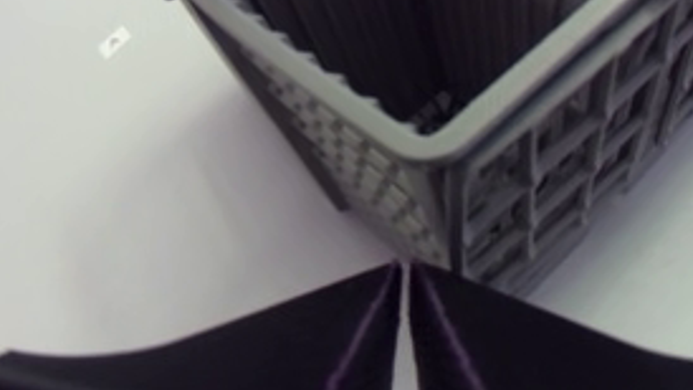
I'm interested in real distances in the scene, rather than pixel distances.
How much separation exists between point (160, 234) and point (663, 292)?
182 millimetres

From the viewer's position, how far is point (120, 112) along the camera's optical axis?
255 mm

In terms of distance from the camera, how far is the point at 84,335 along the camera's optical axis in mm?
210

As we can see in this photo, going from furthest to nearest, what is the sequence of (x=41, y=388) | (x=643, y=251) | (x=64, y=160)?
(x=64, y=160) → (x=643, y=251) → (x=41, y=388)

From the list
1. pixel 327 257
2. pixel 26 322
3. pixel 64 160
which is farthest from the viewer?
pixel 64 160

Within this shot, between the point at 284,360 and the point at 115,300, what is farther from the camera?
the point at 115,300

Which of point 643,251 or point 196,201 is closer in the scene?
point 643,251

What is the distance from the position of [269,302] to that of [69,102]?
0.532ft

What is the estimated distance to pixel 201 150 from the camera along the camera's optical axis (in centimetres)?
23.1

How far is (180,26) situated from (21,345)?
6.68 inches

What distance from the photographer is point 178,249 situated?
0.702 feet

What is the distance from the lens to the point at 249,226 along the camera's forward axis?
0.21 metres

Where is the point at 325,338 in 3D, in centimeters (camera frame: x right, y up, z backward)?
(-0.3, -1.7, -6.6)

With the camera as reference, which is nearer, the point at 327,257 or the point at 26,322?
the point at 327,257

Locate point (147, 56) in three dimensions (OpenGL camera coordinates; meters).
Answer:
(-0.100, 0.066, -0.267)

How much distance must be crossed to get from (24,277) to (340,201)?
15.6cm

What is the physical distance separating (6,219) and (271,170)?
0.15m

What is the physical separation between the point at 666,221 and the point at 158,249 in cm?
18.4

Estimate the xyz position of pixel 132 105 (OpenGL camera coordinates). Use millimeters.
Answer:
(-101, 40, -255)

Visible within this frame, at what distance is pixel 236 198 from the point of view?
21.6 centimetres

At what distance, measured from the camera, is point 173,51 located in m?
0.26

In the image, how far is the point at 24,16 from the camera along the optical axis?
32.7 cm

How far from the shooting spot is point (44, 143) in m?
0.26
